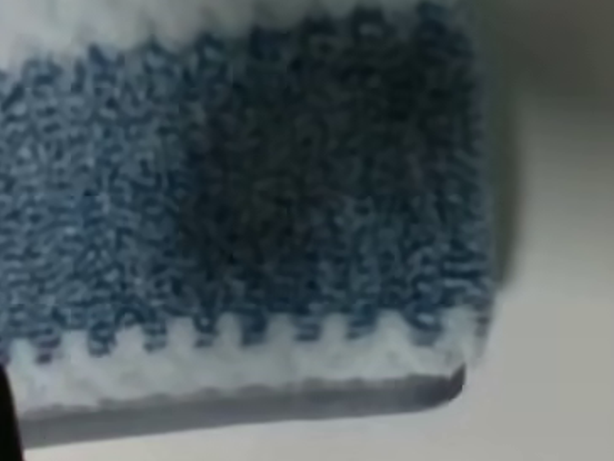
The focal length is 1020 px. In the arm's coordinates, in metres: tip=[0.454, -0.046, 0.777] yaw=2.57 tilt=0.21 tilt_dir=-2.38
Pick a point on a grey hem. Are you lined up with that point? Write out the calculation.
Grey hem: pixel (243, 402)
Going straight down, the gripper lands at: (415, 339)
Error right in the image ≈ -0.027 m
Error up in the image ≈ -0.010 m
Image right, in the arm's axes = (cos(yaw), sin(yaw)) = (cos(2.57), sin(2.57)) = (-0.841, 0.541)
Image up, in the arm's axes = (-sin(yaw), cos(yaw)) = (-0.541, -0.841)
Move = error right · image right + error up · image up = -0.027 · (-0.841, 0.541) + (-0.010) · (-0.541, -0.841) = (0.028, -0.006) m
Goal = tip + move = (0.454, -0.046) + (0.028, -0.006) = (0.482, -0.052) m
Length of the move = √(0.028² + (-0.006)²) = 0.029 m
Lined up (within 0.02 m)? 0.029 ≥ 0.02, so no
